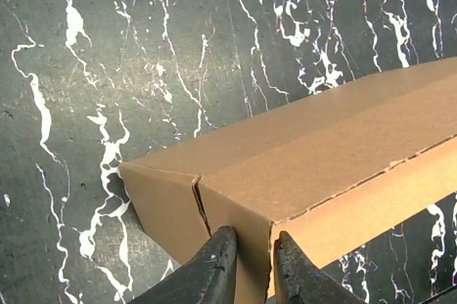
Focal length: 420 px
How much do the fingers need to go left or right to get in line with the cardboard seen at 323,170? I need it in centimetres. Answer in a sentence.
The lateral offset of the cardboard seen at 323,170 from the gripper fingertips is 2.7 centimetres to the right.
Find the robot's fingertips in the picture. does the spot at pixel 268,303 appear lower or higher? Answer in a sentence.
The spot at pixel 268,303 is lower in the picture.
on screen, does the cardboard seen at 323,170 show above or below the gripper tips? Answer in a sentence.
In the photo, the cardboard seen at 323,170 is above the gripper tips.
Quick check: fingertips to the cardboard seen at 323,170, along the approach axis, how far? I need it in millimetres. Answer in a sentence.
The remaining forward travel before the fingers are even with the cardboard seen at 323,170 is 25 millimetres.
